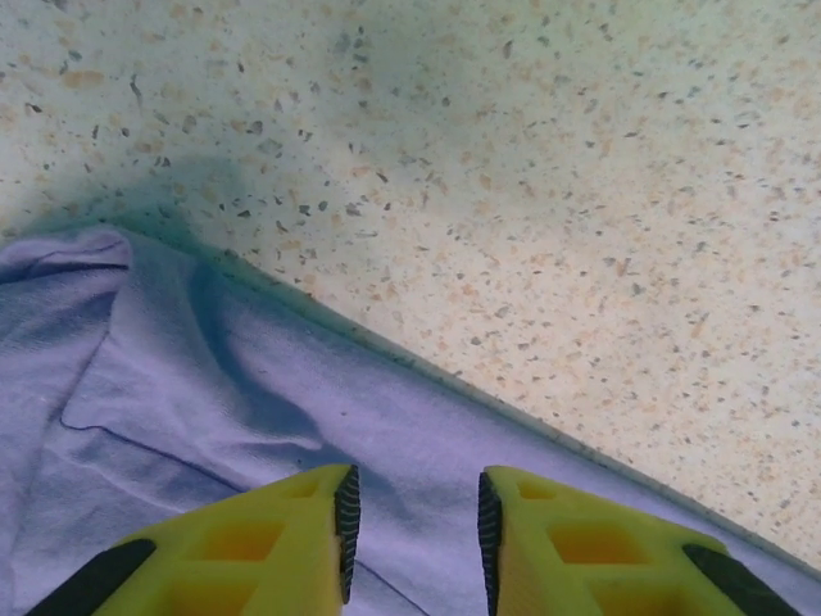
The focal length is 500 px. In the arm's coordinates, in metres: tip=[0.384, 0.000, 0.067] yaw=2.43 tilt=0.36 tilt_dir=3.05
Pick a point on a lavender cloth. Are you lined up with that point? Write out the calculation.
Lavender cloth: pixel (163, 390)
Where the gripper would land: (366, 386)
Error right in the picture ≈ -0.052 m
Error up in the picture ≈ 0.005 m
Picture right, in the arm's axes = (cos(yaw), sin(yaw)) = (cos(2.43), sin(2.43)) = (-0.757, 0.653)
Picture up, in the arm's axes = (-sin(yaw), cos(yaw)) = (-0.653, -0.757)
Move = error right × picture right + error up × picture up = -0.052 × (-0.757, 0.653) + 0.005 × (-0.653, -0.757) = (0.036, -0.038) m
Goal = tip + move = (0.384, 0.000) + (0.036, -0.038) = (0.420, -0.038) m
Length of the move = √(0.036² + (-0.038)²) = 0.052 m
Lined up (within 0.02 m)? 0.052 ≥ 0.02, so no
